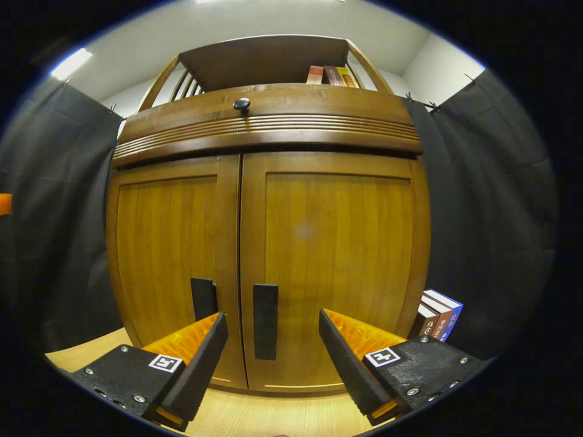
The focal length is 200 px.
At what distance from the camera does pixel <384, 133> appear? Answer in cm. Return JSON.
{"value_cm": 26.4}
At what distance from the camera does pixel <164, 212> appear? Answer in cm. Return JSON.
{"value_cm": 27.1}
At what distance from the camera does pixel <115, 169> appear? Answer in cm. Return JSON.
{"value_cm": 26.5}
At what distance from the camera does pixel <378, 259> appear? Answer in cm. Return JSON.
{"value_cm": 26.0}
At what distance from the camera does pixel <259, 238> appear? Answer in cm. Return JSON.
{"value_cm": 26.9}
At what distance from the camera does pixel <259, 359> appear? Answer in cm. Return JSON.
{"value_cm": 22.5}
